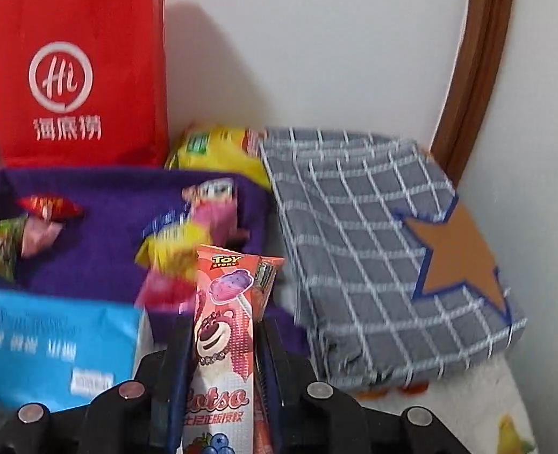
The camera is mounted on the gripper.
Between the long pink stick-shaped snack at [222, 394] and pixel [340, 219], which is further from where the shot was taken? Pixel [340, 219]
Between pixel [1, 377] and pixel [228, 295], which is further from where the shot was taken? Pixel [1, 377]
Between pixel [311, 289] and pixel [416, 275], which is further from where the shot was taken? Pixel [416, 275]
Estimate how far from the lens pixel [44, 62] is. I need it in inches. 10.3 in
how far away is pixel [28, 203] from the camera in this shot
I need it in inches. 10.9 in
How much is the distance from pixel [1, 377] to the long pink stick-shaped snack at [222, 394] in inches? 6.4 in
